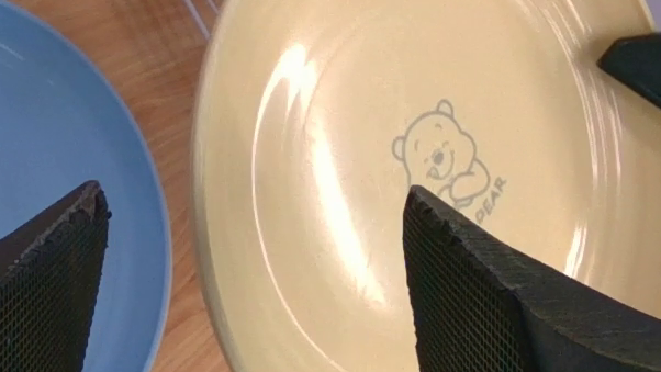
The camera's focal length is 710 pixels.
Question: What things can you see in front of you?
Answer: A cream-yellow plate with a bear drawing, a blue dish, and dark gripper fingers

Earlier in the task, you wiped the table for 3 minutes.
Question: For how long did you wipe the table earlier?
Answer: I wiped the table for 3 minutes.

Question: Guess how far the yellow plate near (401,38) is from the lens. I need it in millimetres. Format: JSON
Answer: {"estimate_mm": 226}

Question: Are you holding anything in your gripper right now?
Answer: I can't tell for sure, as the dark fingers overlap the dishes in view but no clear grip is visible.

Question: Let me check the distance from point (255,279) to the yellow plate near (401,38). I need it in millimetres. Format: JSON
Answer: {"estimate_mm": 91}

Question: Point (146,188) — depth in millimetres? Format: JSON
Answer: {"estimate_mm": 322}

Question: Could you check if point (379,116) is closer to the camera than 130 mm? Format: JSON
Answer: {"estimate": false}

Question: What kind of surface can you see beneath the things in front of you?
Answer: A brown, wood-look surface

